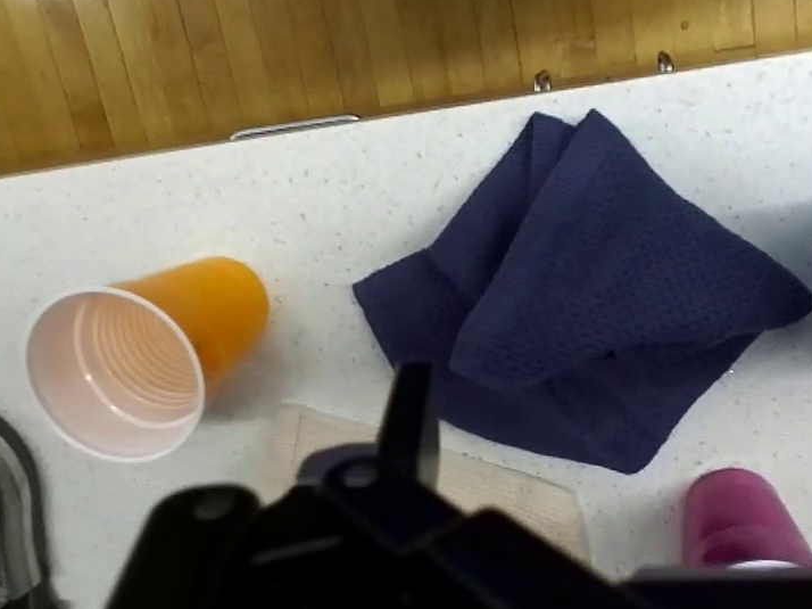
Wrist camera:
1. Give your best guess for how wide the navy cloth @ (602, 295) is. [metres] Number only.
0.183
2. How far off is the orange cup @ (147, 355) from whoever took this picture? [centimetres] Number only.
46.6
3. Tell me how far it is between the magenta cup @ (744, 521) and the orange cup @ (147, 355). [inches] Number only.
13.3
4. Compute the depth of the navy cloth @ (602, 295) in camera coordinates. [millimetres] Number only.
418
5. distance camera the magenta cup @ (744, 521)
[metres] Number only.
0.442
